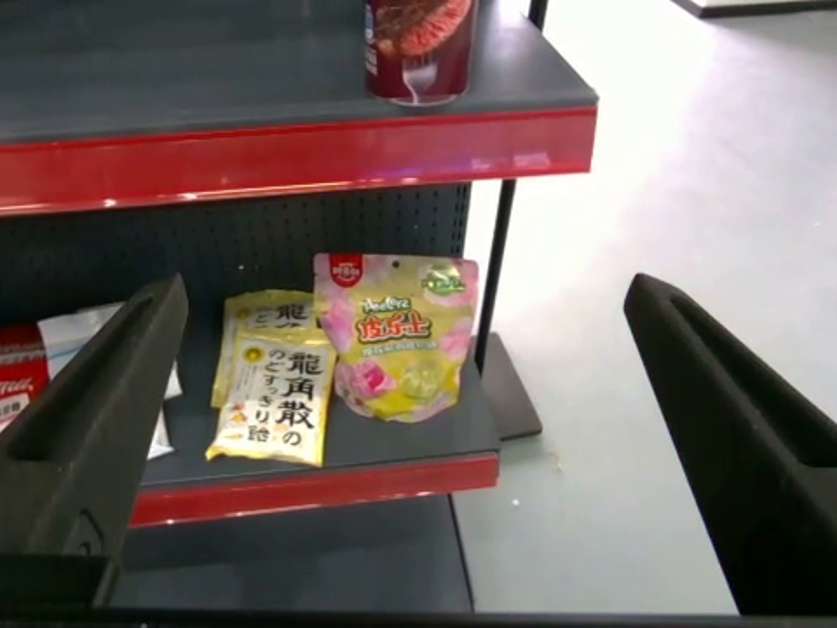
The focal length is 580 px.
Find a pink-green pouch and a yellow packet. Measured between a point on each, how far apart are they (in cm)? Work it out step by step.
Pink-green pouch: pixel (396, 332), depth ~ 62.6 cm
Yellow packet: pixel (283, 377), depth ~ 71.1 cm
Gap in the image plane ~ 14.7 cm
Depth gap = 71.1 - 62.6 = 8.5 cm
Straight-line distance = sqrt(gap in the image plane**2 + depth gap**2) = sqrt(14.7**2 + 8.5**2) = 17.0 cm
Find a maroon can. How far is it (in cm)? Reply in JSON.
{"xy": [417, 42], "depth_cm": 32.0}
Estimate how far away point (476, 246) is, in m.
1.745
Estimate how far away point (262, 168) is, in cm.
34.1
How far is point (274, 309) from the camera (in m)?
0.792
